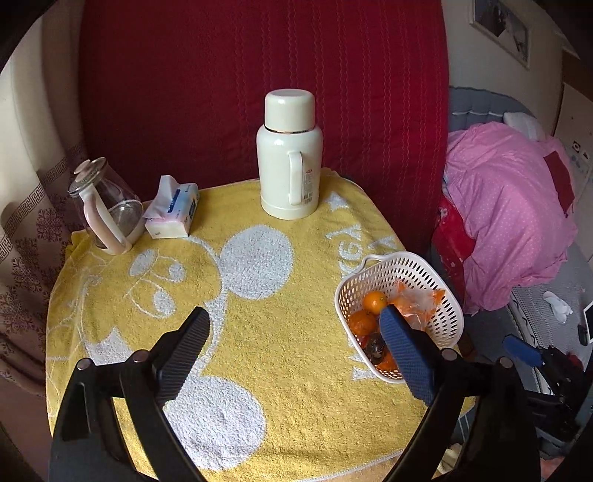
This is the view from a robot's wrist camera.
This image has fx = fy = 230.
[request] Under 30 inches from the camera, the point at [173, 271]?
A) No
B) Yes
[reply] B) Yes
[request] Tell me the distance from the camera to the point at [413, 168].
A) 68.7 inches
B) 37.3 inches
C) 126.5 inches
[reply] B) 37.3 inches
[request] Quick one: depth of the point at [286, 398]?
A) 6.3 inches
B) 2.5 inches
C) 10.0 inches
D) 4.0 inches
[reply] C) 10.0 inches
[request] Quick sanity check: the point at [243, 307] more than 8 inches out from the camera?
A) Yes
B) No
[reply] A) Yes
